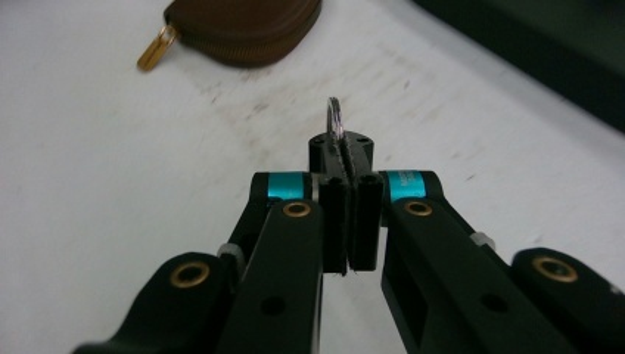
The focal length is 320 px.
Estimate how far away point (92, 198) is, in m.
0.17
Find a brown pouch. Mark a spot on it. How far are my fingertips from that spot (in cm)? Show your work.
Where the fingertips would meet: pixel (337, 195), depth ≈ 11.2 cm
Brown pouch: pixel (246, 33), depth ≈ 19.5 cm
Forward = object depth - fingertip depth = 19.5 - 11.2 = 8.3 cm
Right of the fingertips ≈ -4.9 cm
Down from the fingertips ≈ -9.4 cm
Distance = √(forward² + right² + down²) = √(8.3² + (-4.9)² + (-9.4)²) = 13.5 cm
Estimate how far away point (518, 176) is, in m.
0.17
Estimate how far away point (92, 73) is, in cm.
21.5
